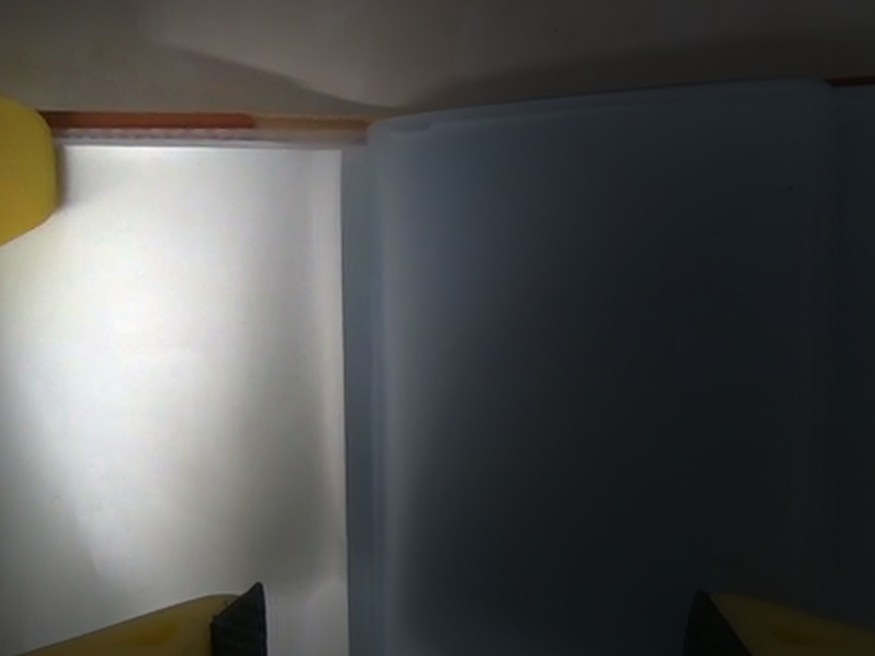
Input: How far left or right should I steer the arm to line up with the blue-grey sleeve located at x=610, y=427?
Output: right 16 millimetres
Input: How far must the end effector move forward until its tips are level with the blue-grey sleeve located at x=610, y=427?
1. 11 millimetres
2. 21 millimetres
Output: 1. 11 millimetres
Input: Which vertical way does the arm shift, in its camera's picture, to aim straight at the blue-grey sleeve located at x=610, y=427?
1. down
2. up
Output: 2. up
